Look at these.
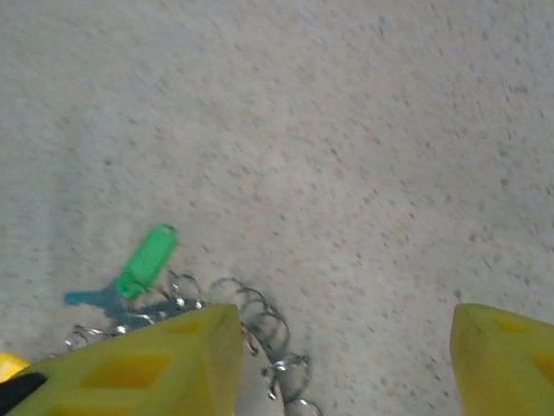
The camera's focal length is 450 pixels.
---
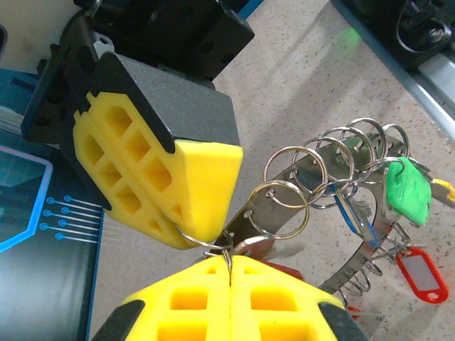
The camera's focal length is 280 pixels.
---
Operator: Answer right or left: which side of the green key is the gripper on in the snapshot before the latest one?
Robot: right
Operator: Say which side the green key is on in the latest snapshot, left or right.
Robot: right
